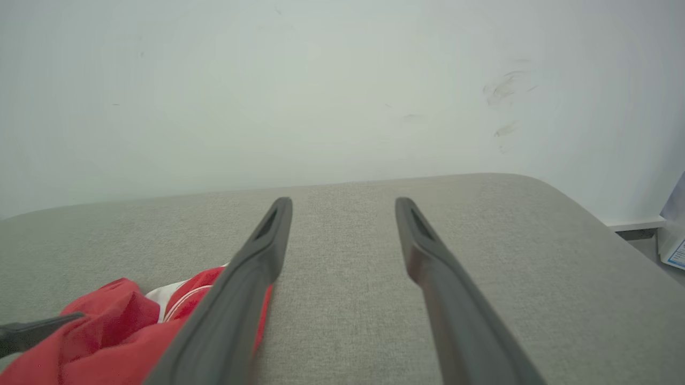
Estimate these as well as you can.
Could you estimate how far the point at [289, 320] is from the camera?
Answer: 0.233 m
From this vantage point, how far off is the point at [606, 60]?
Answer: 0.497 m
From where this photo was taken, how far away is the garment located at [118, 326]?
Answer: 0.215 m
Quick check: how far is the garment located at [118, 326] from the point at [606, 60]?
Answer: 0.872 m
